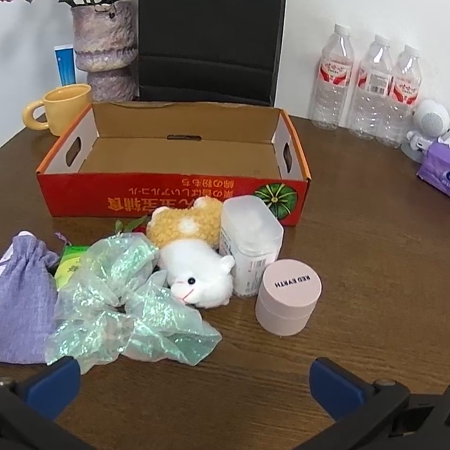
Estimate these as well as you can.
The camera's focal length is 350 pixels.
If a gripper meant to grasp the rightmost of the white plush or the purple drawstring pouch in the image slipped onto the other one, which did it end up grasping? the purple drawstring pouch
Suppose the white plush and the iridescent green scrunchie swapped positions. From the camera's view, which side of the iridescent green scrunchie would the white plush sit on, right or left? left
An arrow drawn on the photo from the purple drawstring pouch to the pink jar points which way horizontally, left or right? right
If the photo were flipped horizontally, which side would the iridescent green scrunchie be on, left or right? right
